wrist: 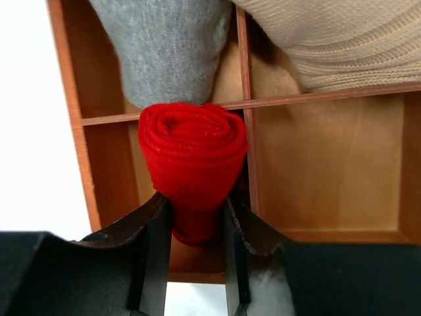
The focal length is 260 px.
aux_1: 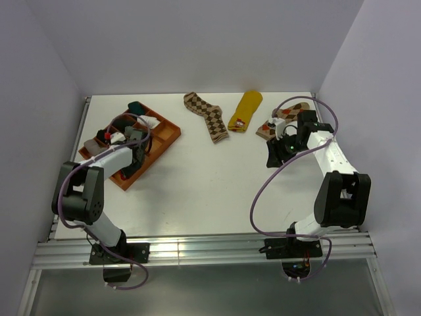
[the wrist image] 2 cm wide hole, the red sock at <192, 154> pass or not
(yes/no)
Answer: No
